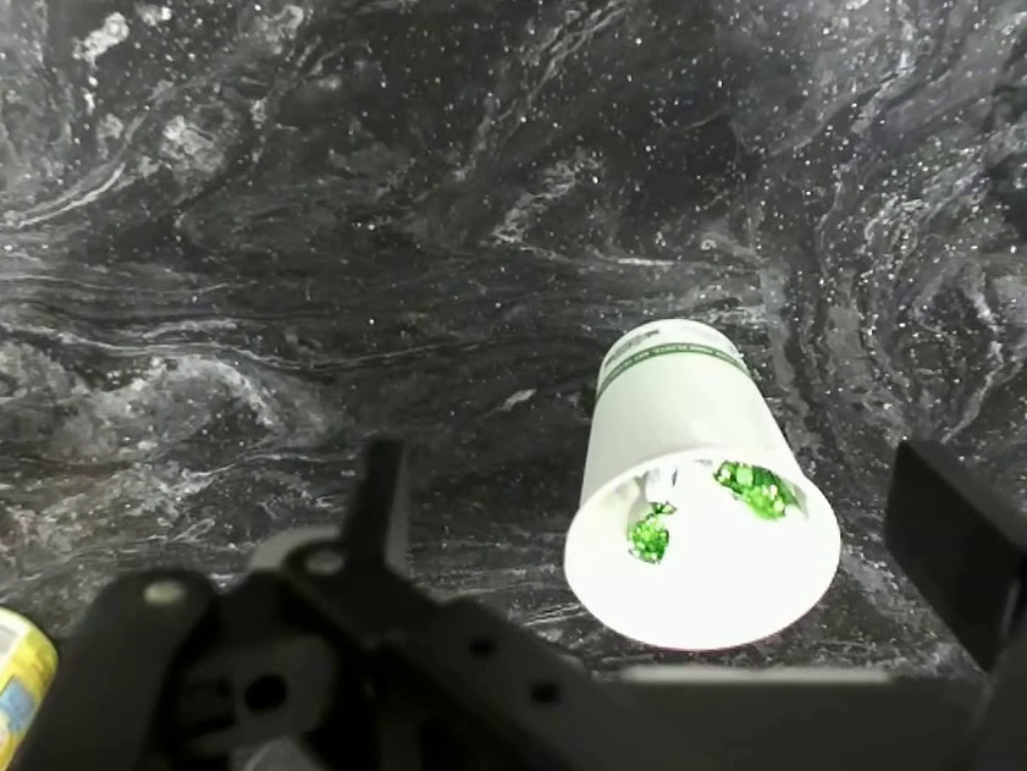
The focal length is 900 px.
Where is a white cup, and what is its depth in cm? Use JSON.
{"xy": [680, 406], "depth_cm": 31.2}
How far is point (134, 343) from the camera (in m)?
0.410
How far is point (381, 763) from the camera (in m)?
0.100
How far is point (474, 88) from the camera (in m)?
0.333
